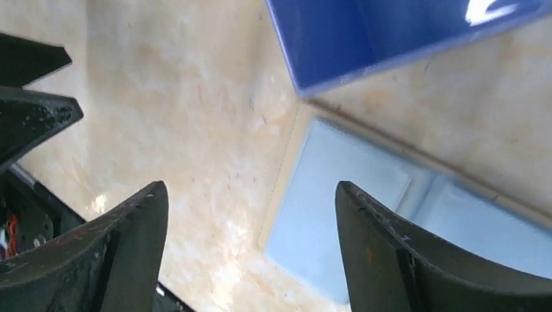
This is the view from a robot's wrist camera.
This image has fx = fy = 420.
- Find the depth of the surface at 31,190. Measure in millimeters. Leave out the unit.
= 409
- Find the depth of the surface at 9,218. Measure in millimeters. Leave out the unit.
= 424
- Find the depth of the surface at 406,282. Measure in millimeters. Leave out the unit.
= 82
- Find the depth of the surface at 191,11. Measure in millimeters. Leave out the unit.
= 241
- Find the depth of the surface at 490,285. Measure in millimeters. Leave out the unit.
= 65
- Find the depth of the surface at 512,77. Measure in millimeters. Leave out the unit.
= 166
